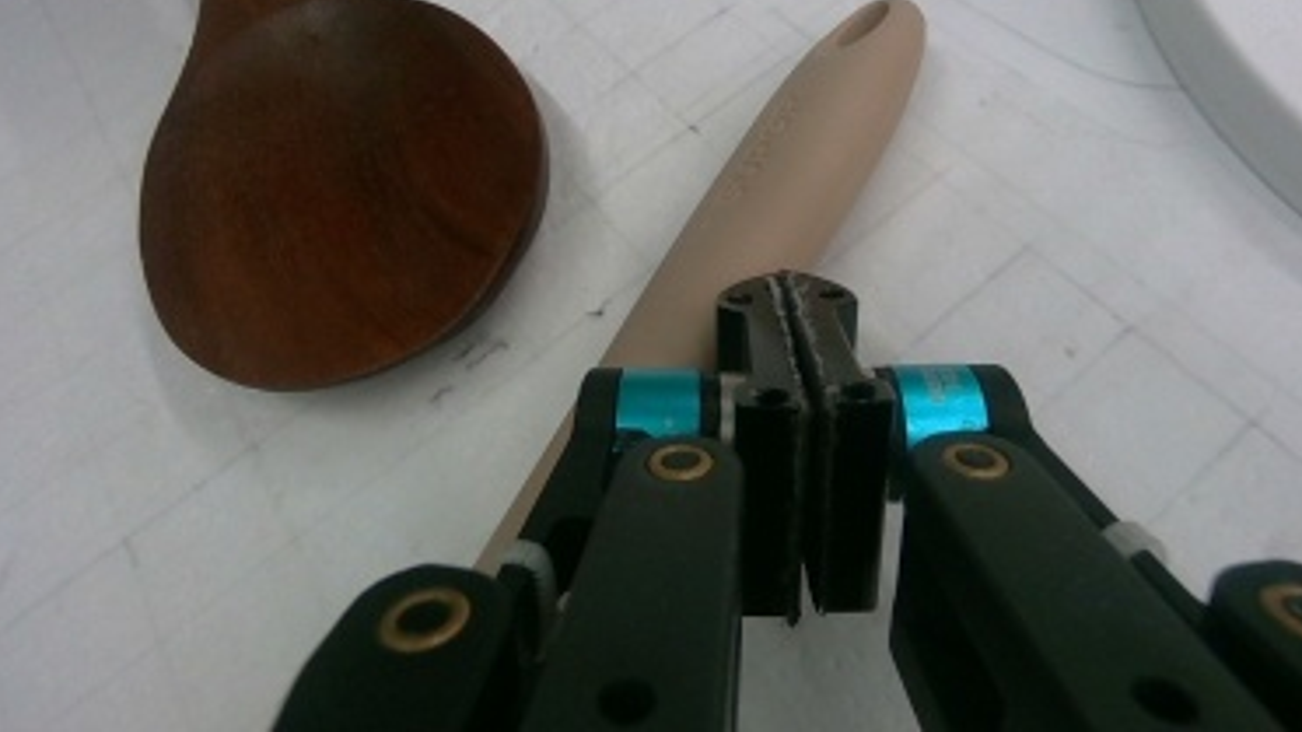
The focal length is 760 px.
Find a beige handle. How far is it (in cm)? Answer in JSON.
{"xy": [768, 215], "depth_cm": 9.9}
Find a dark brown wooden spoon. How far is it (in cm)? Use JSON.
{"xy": [341, 208], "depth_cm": 13.9}
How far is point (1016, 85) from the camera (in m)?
0.136
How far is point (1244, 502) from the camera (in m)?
0.101
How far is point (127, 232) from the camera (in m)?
0.154
